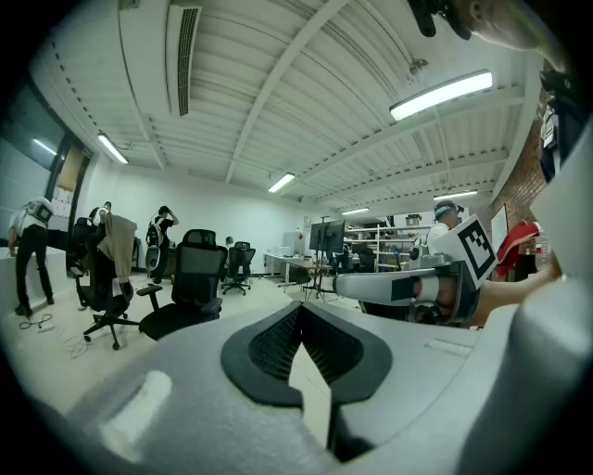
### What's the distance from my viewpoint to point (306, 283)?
12.6 feet

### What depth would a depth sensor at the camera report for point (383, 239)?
14.0 feet

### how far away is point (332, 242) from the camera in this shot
9.6 feet

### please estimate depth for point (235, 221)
12.4 feet

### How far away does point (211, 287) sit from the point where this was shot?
3.4 feet

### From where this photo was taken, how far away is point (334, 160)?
8.4 feet

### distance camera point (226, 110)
5.0 feet

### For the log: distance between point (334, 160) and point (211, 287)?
9.3 feet

